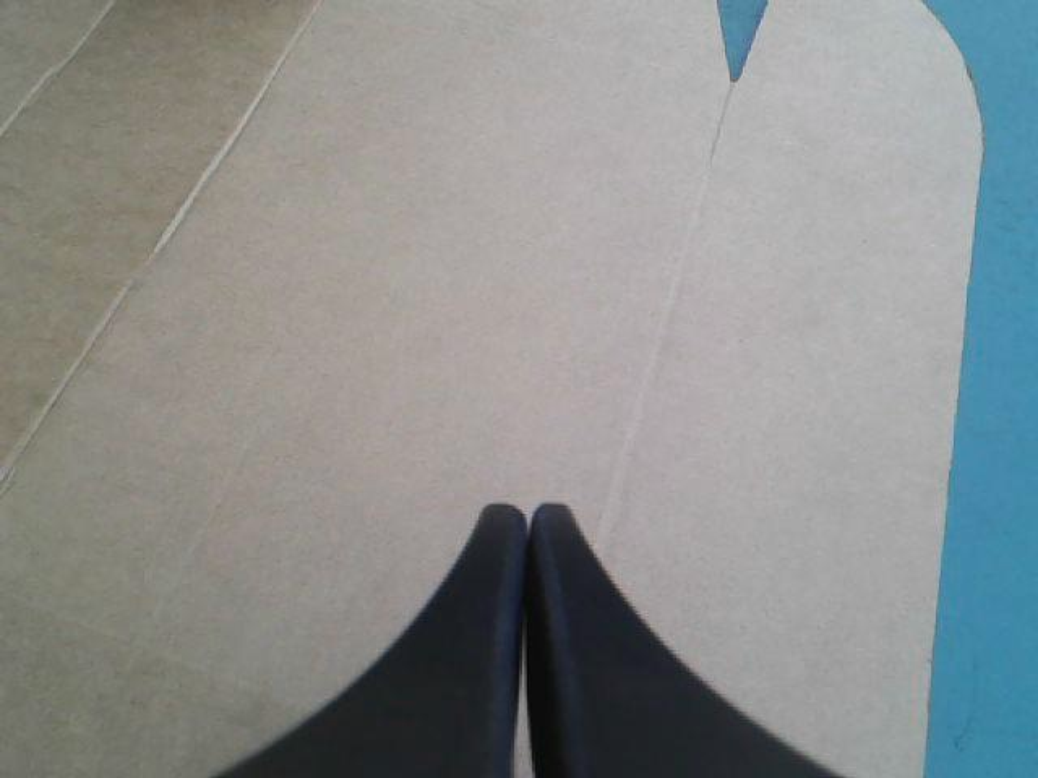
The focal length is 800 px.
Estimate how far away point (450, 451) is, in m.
0.26
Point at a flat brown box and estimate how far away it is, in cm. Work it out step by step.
Pixel: (375, 292)
Opposite edges: (67, 388), (956, 388)
Apparent size = 956 - 67 = 889 px
True size ≈ 30.1 cm
Depth = focal length * true size / apparent size = 800 * 30.1 / 889 = 27.1 cm
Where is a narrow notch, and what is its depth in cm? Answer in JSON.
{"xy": [742, 36], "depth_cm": 35.1}
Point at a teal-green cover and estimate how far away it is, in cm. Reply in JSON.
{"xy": [993, 488], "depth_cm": 25.7}
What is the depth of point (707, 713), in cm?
6.9
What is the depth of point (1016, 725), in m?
0.23
